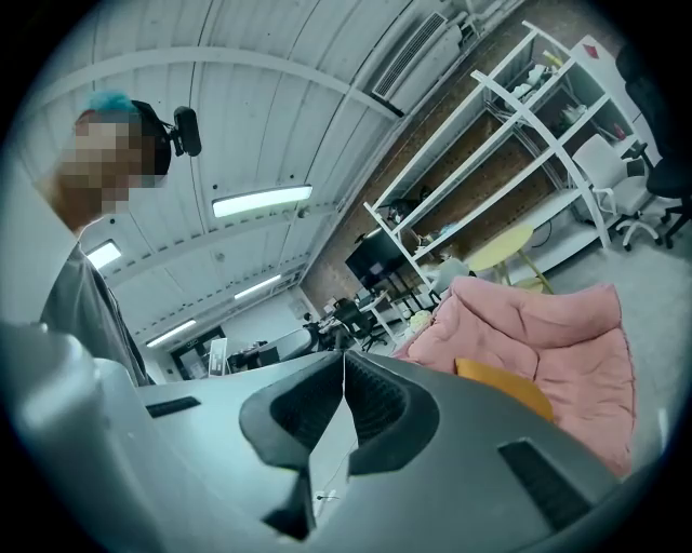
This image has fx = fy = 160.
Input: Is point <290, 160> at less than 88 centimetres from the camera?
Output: No
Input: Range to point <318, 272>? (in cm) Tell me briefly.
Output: In this image, the depth of point <318, 272> is roughly 519.6 centimetres.
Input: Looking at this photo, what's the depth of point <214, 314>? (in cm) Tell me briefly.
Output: Along the camera's viewing axis, point <214, 314> is 378.0 centimetres out.
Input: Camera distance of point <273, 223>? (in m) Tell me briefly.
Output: The estimated depth of point <273, 223> from the camera is 2.544 metres.
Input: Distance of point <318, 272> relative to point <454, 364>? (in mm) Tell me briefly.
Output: Going straight from point <454, 364> to point <318, 272> covers 4892 millimetres.
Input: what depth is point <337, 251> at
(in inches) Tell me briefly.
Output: Point <337, 251> sits 163.2 inches from the camera.
